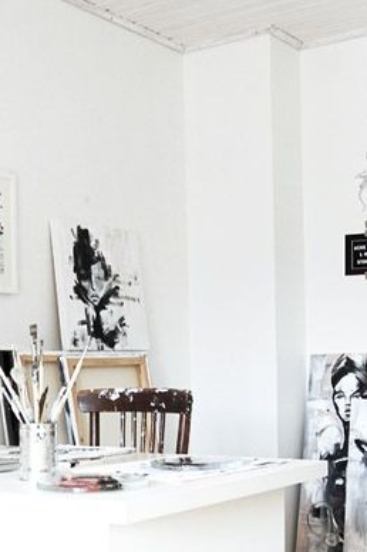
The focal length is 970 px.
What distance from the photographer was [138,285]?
4.40m

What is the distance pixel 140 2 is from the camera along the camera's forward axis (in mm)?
4298

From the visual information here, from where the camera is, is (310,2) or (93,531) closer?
(93,531)

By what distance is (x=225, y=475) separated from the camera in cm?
205

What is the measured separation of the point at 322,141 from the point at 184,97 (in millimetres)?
703

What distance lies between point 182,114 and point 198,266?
2.44 feet

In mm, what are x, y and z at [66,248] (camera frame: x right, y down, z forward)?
(-479, -111, 3992)

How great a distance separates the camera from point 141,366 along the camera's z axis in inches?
170

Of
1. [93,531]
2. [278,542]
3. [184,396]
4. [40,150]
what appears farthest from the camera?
[40,150]

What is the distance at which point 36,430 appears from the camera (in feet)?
6.65

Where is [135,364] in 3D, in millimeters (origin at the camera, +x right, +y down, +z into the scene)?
(-212, 395, 4303)

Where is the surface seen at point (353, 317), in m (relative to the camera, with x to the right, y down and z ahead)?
(0.80, 0.20, 4.63)

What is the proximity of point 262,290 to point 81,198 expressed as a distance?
98cm

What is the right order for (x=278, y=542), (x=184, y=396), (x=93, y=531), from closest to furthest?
(x=93, y=531)
(x=278, y=542)
(x=184, y=396)

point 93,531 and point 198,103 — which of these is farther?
point 198,103

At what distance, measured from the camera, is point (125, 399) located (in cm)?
321

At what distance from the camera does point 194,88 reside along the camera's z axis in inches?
191

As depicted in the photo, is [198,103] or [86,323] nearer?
[86,323]

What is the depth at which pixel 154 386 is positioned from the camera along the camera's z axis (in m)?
4.45

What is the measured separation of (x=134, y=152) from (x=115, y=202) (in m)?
0.28

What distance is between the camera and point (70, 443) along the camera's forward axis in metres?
3.88

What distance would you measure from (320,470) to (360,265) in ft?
8.22

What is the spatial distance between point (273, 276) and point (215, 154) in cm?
67
